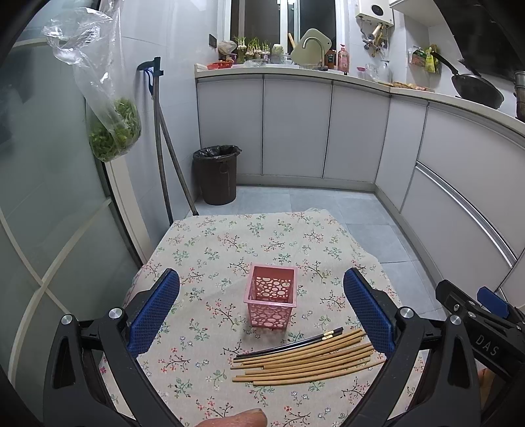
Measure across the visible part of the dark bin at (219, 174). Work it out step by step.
True span ≈ 37.0 cm
Edges: (212, 205), (218, 145)
Apparent span = √((218 − 212)² + (205 − 145)²) = 60 px
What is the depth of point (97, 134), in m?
0.219
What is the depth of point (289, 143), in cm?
119.5
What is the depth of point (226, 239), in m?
0.527
